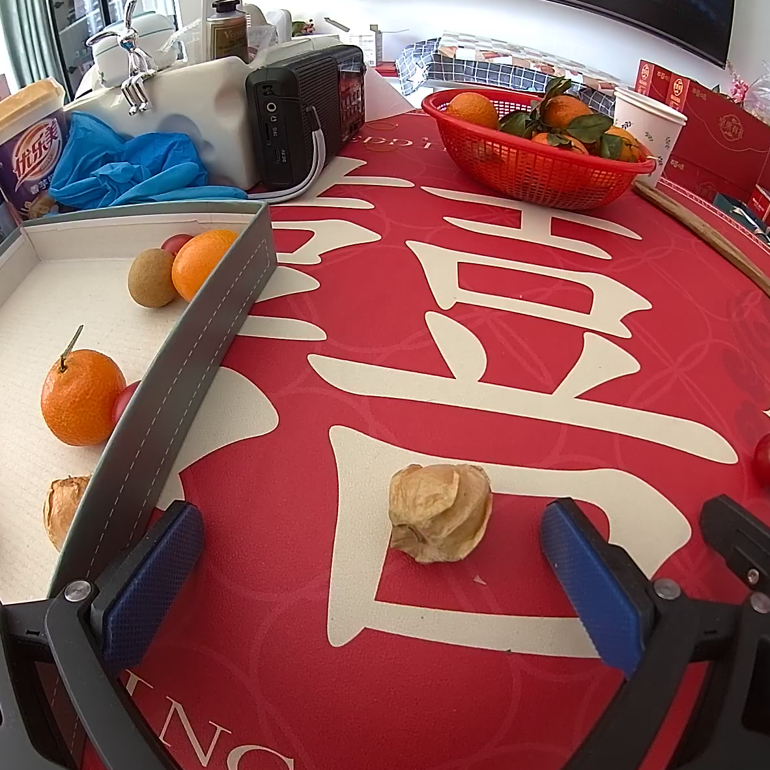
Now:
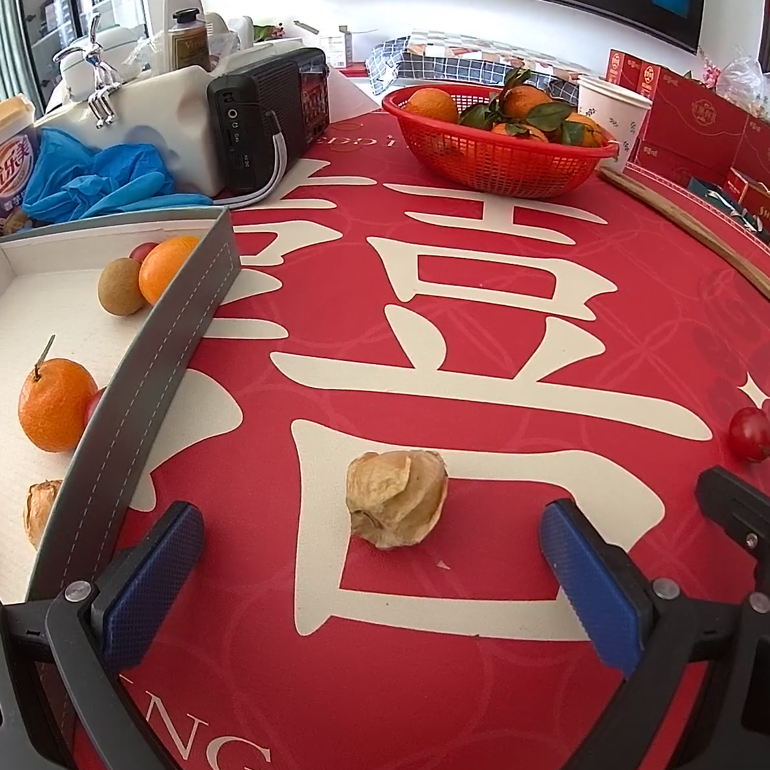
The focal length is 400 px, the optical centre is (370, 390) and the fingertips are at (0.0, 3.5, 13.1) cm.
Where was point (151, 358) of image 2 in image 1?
[186, 355]
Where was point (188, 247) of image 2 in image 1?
[226, 242]
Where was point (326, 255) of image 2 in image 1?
[364, 257]
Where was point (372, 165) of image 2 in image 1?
[408, 166]
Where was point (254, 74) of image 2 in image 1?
[295, 68]
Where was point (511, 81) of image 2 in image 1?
[553, 90]
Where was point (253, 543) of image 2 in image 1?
[285, 551]
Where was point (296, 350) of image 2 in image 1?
[334, 353]
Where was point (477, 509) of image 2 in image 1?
[514, 525]
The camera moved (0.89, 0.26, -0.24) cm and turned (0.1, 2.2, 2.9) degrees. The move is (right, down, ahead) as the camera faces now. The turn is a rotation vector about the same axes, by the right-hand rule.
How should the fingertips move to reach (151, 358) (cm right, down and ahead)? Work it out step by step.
Same point in image 1: (186, 355)
Lens distortion: too large to triangulate
Estimated depth ≈ 12.4 cm
Right of the camera ≈ -7.6 cm
Down from the camera ≈ -1.1 cm
From the fingertips = (right, down, depth) − fingertips = (-7.6, -1.1, 12.4) − (0.0, 3.5, 13.1) = (-7.6, -4.6, -0.7) cm
If I closed now, would that point be between the fingertips? no
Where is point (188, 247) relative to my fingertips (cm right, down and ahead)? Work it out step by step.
Same point in image 1: (226, 242)
Lens distortion: too large to triangulate
Estimated depth ≈ 15.2 cm
Right of the camera ≈ -7.8 cm
Down from the camera ≈ -6.2 cm
From the fingertips = (right, down, depth) − fingertips = (-7.8, -6.2, 15.2) − (0.0, 3.5, 13.1) = (-7.8, -9.7, 2.1) cm
If I closed now, would that point be between the fingertips? no
